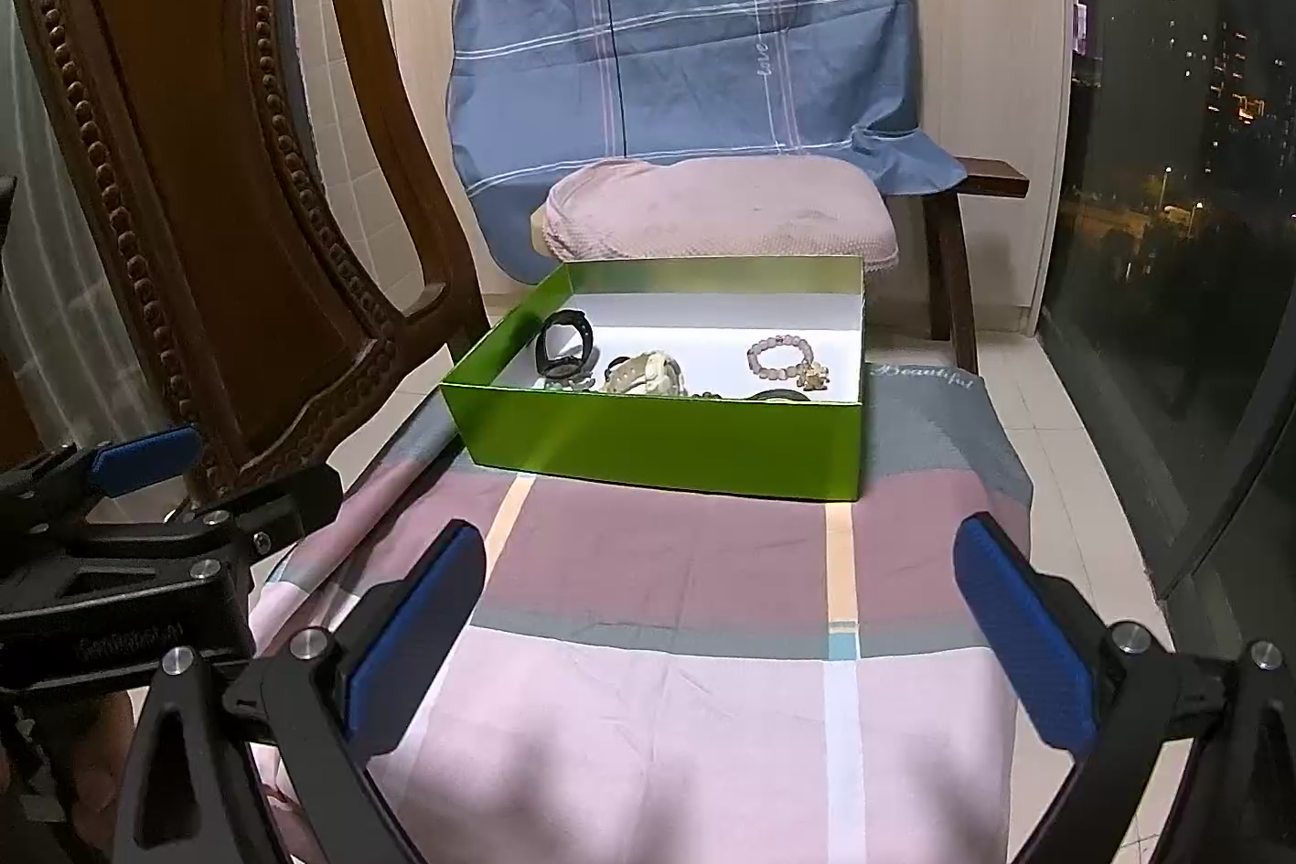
Q: Does the green box measure less than 14 cm from side to side? True or false?
A: false
Q: Which one is less deep in the scene, the green box or the cloth @ 658,1?
A: It looks like the green box is nearer.
